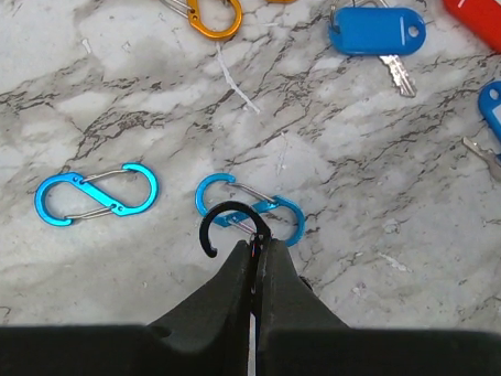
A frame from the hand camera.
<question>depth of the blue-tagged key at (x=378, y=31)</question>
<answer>20.1 centimetres.</answer>
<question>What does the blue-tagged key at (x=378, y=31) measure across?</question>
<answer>2.2 centimetres.</answer>
